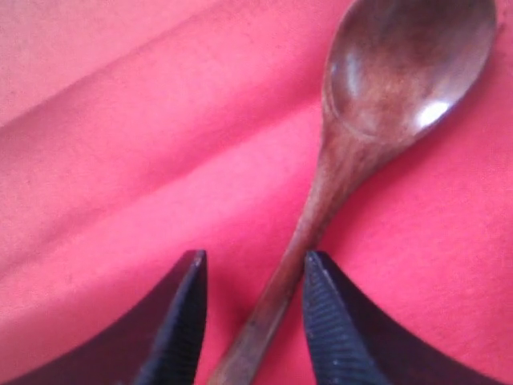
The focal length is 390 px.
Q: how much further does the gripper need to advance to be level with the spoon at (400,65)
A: It's 1.7 centimetres.
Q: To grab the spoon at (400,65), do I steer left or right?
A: Right, as far as I can tell.
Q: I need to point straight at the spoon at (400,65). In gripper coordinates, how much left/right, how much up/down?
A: It's 4.0 centimetres to the right and 6.1 centimetres up.
